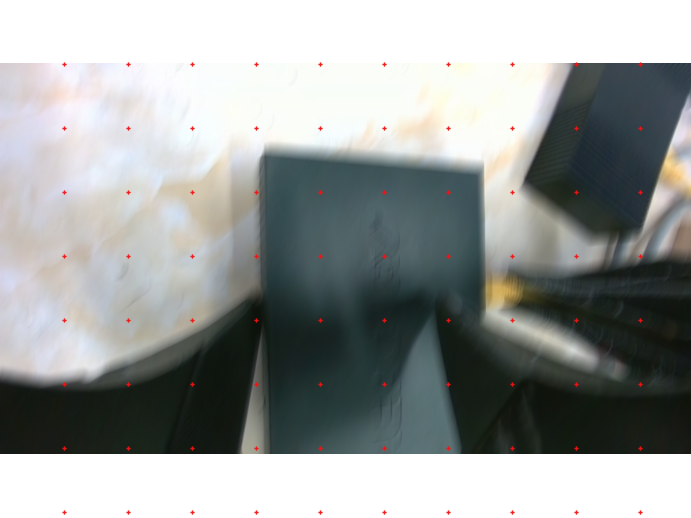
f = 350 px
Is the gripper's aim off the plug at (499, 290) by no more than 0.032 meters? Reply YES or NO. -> NO.
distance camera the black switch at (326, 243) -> 0.137 meters.
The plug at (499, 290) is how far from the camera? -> 0.174 meters.
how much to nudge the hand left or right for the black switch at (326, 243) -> Left by 0.010 meters.
